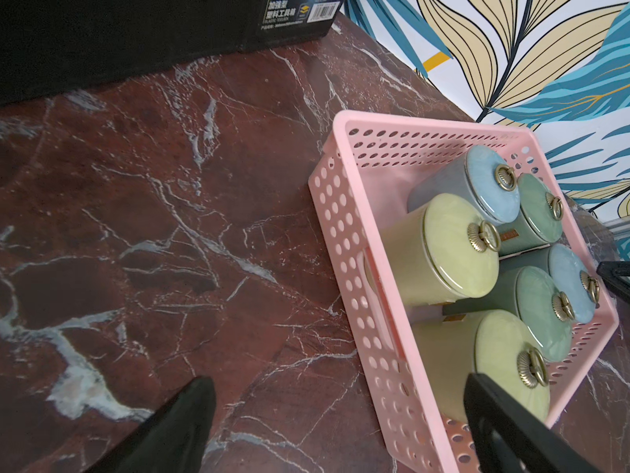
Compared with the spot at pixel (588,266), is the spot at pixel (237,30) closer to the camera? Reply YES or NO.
YES.
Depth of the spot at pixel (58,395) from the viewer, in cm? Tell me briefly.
From where the picture was taken, the spot at pixel (58,395) is about 15.5cm away.
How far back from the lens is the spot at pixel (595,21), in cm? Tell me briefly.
The z-distance from the camera to the spot at pixel (595,21) is 32.9cm.
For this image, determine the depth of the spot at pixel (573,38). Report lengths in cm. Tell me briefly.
The depth of the spot at pixel (573,38) is 35.0cm.
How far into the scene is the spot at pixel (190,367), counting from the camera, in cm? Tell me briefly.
Measured from the camera, the spot at pixel (190,367) is 18.1cm away.
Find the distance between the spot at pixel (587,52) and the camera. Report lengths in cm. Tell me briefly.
Measured from the camera, the spot at pixel (587,52) is 35.9cm away.
